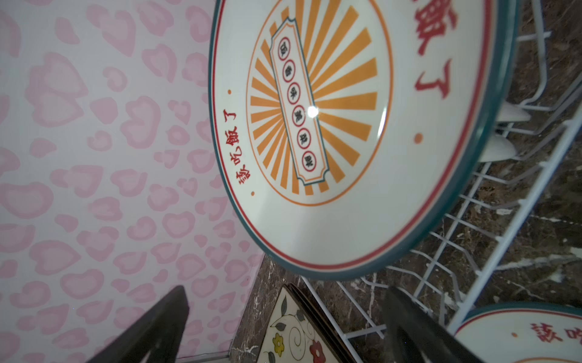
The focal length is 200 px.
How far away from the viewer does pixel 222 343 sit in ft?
2.147

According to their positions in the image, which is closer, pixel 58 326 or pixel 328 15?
pixel 328 15

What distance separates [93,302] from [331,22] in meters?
0.680

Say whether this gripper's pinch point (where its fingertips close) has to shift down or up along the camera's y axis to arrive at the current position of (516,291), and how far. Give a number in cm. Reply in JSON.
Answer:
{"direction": "down", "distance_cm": 4.9}

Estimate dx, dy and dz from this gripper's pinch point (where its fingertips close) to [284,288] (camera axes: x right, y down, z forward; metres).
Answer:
(0.003, 0.158, 0.330)

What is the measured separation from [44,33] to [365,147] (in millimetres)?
554

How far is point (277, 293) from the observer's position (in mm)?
503

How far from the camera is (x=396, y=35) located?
8.2 centimetres

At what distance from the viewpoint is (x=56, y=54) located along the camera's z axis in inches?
14.05

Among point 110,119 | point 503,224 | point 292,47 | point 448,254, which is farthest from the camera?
point 110,119

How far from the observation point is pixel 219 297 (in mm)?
611

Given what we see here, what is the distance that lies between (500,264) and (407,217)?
0.229 metres

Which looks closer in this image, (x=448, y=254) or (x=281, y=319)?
(x=448, y=254)

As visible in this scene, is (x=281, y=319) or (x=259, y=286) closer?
(x=281, y=319)

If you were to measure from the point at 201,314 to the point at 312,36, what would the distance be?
70.2 centimetres

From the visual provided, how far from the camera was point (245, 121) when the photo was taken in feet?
0.604

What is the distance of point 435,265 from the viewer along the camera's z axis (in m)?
0.253

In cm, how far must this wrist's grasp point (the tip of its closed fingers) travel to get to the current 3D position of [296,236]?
4.7

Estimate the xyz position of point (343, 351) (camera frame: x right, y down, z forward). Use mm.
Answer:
(90, 236, 301)

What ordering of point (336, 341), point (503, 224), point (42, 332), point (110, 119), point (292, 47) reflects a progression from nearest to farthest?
point (292, 47) < point (503, 224) < point (336, 341) < point (110, 119) < point (42, 332)

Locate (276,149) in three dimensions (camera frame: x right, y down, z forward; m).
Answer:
(-0.006, -0.023, 0.158)

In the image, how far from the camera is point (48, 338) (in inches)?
17.64

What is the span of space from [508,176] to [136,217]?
634 millimetres

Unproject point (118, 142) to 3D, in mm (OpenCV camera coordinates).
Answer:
(-339, -74, 422)

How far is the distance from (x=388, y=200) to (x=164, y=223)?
53.5cm

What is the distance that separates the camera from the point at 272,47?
144 millimetres

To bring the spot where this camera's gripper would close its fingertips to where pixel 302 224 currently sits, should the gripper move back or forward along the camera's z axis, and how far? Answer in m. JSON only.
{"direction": "forward", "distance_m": 0.042}
